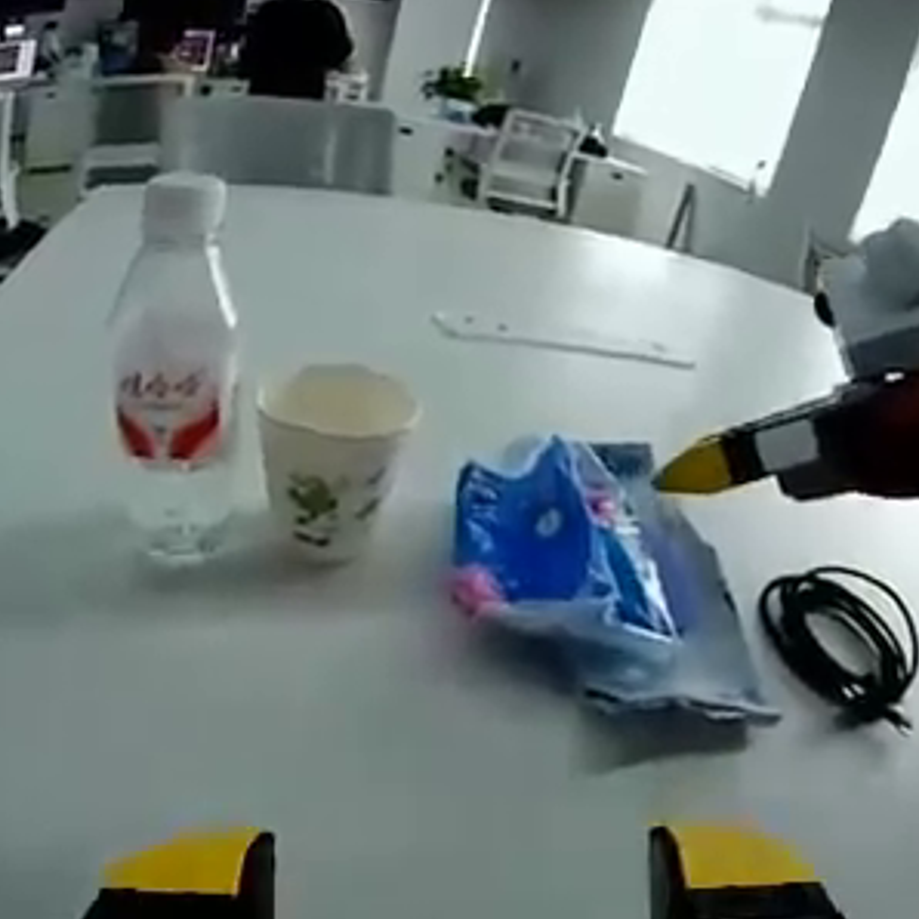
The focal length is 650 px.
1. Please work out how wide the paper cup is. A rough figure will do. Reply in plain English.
6 cm, roughly.
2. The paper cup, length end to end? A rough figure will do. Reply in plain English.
It comes to about 9 cm.
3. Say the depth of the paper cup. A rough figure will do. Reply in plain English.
The camera is 28 cm from the paper cup.
